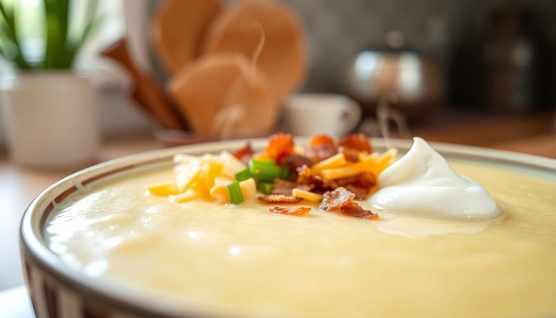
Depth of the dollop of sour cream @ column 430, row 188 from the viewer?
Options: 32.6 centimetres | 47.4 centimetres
32.6 centimetres
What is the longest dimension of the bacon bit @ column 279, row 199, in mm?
17 millimetres
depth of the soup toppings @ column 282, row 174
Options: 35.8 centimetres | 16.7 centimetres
35.8 centimetres
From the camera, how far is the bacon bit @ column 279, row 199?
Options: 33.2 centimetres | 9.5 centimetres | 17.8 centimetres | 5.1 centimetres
33.2 centimetres
